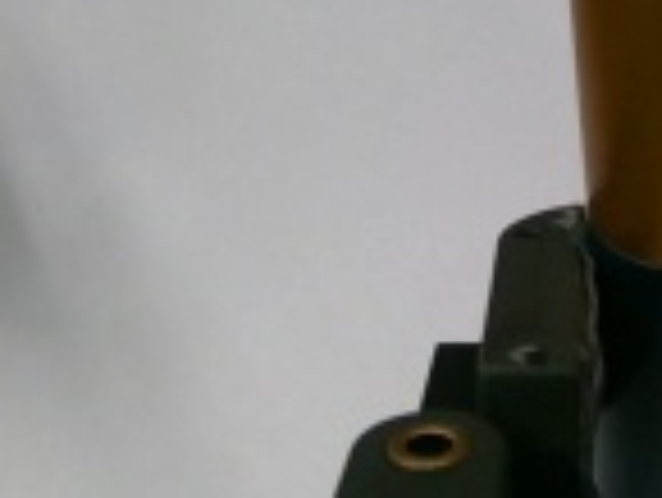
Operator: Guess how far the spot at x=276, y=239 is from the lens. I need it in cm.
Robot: 39 cm
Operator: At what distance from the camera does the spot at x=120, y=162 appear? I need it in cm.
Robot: 44 cm
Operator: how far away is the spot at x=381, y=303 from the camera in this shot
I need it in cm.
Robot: 35 cm
